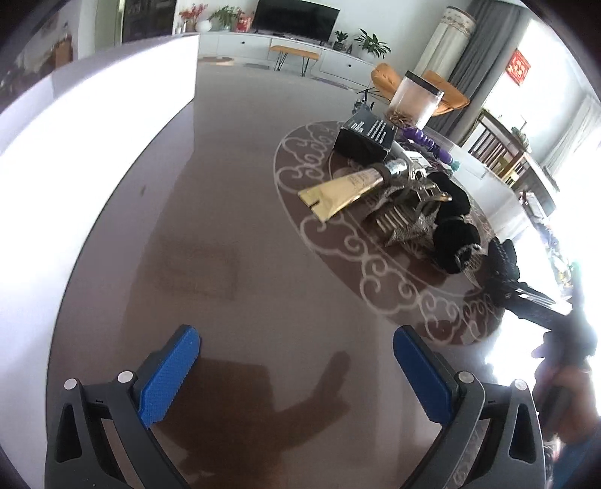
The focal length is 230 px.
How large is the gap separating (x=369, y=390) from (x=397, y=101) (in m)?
0.490

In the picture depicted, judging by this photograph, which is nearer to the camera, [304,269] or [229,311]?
[229,311]

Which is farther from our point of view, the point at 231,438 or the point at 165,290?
the point at 165,290

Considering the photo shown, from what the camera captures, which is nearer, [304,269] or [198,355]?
[198,355]

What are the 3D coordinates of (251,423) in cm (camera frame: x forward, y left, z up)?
(10.8, 2.5, -9.4)

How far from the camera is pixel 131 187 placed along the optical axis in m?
0.162

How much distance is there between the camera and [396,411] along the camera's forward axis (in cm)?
12.9

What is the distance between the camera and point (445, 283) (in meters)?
0.198

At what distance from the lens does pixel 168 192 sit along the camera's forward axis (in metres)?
0.170

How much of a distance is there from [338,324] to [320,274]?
0.039m

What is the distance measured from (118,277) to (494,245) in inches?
17.49

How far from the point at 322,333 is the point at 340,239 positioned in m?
0.080

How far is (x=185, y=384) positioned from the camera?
0.109m

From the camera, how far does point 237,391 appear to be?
116 mm

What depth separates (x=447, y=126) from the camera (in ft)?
6.336

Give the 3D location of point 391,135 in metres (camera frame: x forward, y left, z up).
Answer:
(0.255, -0.127, 0.164)

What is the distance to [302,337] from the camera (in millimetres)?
142

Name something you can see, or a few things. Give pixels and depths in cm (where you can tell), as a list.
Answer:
- black box (366, 137): 23.2 cm
- white box (86, 124)
- black pouches (456, 241): 18.6 cm
- glittery hair clip (405, 221): 19.5 cm
- gold tube (349, 188): 20.5 cm
